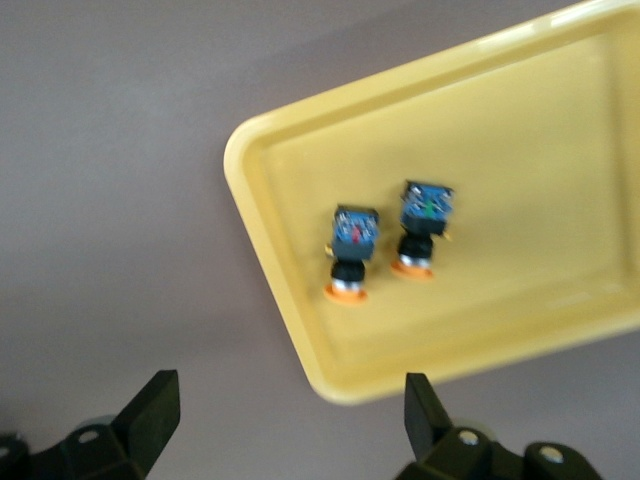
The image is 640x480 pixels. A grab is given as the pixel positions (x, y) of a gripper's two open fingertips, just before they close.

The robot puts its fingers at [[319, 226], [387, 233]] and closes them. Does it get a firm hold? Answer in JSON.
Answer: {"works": true}

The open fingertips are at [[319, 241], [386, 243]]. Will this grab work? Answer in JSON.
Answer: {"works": true}

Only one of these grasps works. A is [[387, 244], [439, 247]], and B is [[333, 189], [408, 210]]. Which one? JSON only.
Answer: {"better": "A", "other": "finger_hits_object"}

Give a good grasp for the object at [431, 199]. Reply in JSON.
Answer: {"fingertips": [[389, 197], [440, 252]]}

